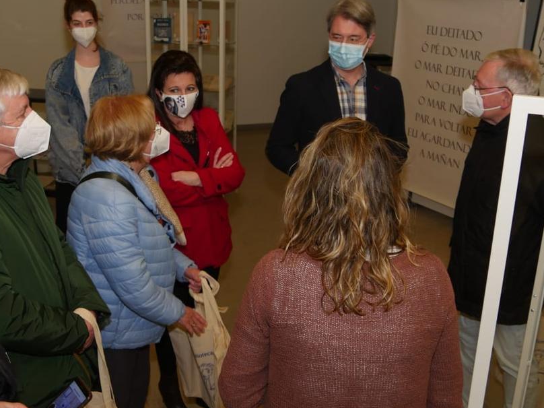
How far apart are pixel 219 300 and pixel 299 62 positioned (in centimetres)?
511

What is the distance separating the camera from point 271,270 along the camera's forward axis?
60.6 inches

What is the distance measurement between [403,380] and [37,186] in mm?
1345

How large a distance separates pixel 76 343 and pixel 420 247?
1.13 m

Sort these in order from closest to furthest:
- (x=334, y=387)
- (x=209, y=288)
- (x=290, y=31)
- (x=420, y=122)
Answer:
(x=334, y=387) → (x=209, y=288) → (x=420, y=122) → (x=290, y=31)

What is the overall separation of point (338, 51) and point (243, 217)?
9.89 feet

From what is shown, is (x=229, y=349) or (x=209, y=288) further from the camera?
(x=209, y=288)

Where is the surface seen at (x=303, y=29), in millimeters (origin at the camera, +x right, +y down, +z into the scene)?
(401, -2244, 8633)

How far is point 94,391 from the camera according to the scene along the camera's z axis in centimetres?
227

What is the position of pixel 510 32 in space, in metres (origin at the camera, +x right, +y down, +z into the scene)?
(1.67, -1.20, 4.77)

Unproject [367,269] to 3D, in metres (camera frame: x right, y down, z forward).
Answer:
(0.21, 0.15, 1.52)

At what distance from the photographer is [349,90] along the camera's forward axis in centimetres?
318

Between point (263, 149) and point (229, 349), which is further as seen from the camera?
point (263, 149)

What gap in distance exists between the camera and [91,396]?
73.0 inches

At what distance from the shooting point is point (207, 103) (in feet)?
20.7

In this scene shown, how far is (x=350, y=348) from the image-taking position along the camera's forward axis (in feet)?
4.98

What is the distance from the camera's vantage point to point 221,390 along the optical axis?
5.61 ft

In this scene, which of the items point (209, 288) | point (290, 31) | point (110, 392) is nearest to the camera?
point (110, 392)

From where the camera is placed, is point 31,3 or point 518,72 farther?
point 31,3

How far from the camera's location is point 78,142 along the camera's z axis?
3.92 metres

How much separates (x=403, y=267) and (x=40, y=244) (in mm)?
1147

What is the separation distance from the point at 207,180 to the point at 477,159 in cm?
116

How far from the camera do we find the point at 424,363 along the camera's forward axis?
5.25ft
